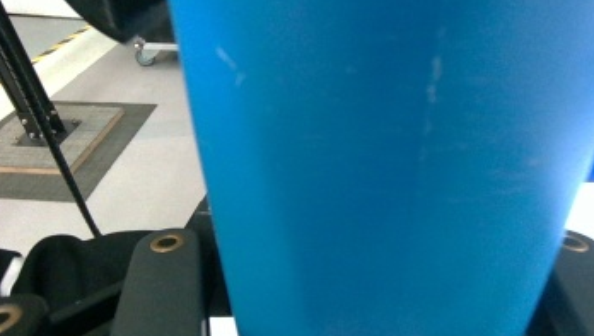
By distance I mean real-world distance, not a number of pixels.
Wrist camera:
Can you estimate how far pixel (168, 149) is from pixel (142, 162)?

about 10 centimetres

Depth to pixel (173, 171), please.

about 128 centimetres

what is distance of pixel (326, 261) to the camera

about 5 centimetres

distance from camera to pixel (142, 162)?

about 132 centimetres

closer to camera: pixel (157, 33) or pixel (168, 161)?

pixel (168, 161)

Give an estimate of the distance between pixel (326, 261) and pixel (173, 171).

about 130 centimetres

